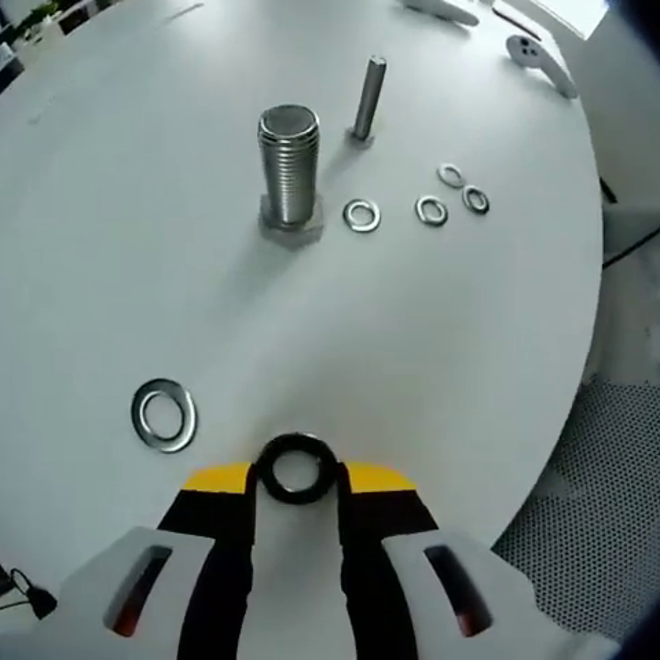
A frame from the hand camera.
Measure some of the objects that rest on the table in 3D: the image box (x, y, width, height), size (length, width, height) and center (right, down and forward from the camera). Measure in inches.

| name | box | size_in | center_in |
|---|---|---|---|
| thin silver bolt | [258, 104, 62, 123] | [0.8, 0.8, 2.6] | [-0.6, -2.3, 4.1] |

